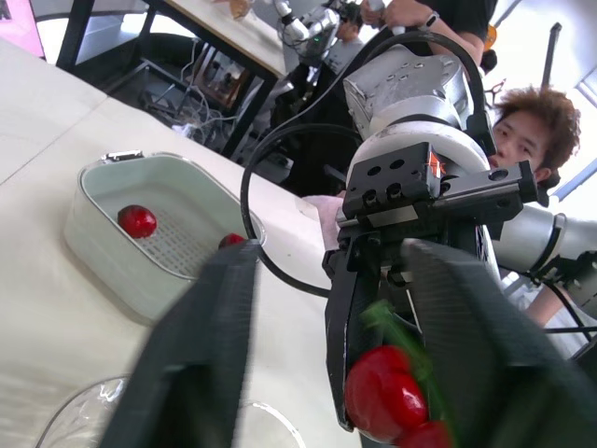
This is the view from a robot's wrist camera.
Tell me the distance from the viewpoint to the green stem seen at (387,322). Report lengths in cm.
roughly 12.2 centimetres
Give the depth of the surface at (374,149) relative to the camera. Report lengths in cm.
roughly 16.4 centimetres
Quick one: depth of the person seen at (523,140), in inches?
roughly 32.2 inches
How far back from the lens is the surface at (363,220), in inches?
roughly 5.7 inches
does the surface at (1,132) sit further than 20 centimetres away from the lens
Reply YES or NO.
YES
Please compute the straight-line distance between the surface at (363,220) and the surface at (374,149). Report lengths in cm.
roughly 3.8 centimetres
